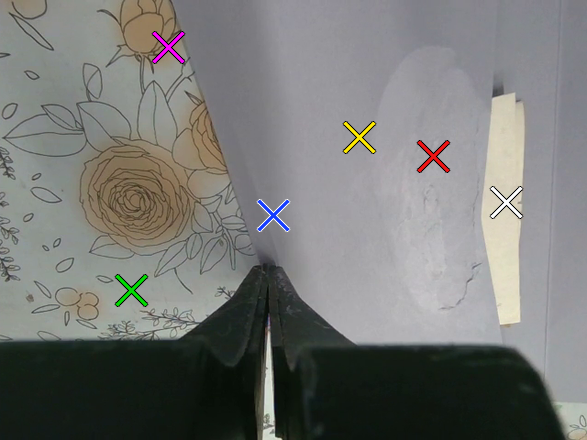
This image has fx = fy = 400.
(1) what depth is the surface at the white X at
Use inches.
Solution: 6 inches
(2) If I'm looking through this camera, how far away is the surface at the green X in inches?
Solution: 6 inches
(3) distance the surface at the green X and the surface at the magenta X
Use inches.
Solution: 4 inches
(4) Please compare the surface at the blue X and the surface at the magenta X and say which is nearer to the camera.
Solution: the surface at the magenta X
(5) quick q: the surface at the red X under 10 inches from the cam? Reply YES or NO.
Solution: YES
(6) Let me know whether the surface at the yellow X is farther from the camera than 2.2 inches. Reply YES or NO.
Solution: YES
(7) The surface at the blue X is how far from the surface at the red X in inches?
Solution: 2 inches
